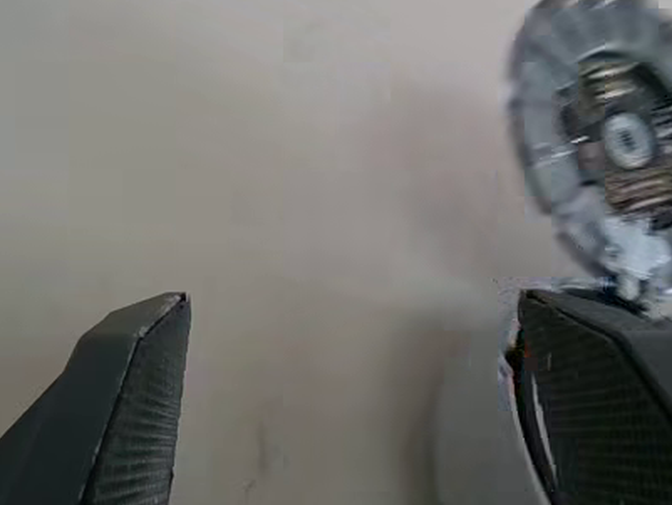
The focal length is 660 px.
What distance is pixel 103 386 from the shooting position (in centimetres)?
6.9

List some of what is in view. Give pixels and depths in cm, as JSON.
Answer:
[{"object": "lid", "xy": [627, 141], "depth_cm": 18.0}]

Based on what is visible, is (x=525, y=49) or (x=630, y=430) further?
(x=525, y=49)

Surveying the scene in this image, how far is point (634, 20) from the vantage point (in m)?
0.184

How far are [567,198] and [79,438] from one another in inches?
5.13

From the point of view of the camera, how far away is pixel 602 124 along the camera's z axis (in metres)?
0.176

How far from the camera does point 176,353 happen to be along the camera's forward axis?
96 mm

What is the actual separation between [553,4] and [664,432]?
0.453 ft

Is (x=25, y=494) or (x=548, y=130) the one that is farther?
(x=548, y=130)

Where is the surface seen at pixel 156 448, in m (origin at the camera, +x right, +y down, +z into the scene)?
(-0.022, 0.024, 0.080)

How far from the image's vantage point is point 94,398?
0.067 meters

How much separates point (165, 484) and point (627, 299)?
0.405 feet

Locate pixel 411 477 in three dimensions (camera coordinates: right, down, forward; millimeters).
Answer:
(17, 52, 152)

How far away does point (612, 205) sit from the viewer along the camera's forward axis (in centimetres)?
17.1

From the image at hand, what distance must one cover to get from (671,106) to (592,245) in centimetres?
5.5

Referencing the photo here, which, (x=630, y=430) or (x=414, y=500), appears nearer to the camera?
(x=630, y=430)

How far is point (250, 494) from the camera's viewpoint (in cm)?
13.3

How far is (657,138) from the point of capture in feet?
0.603
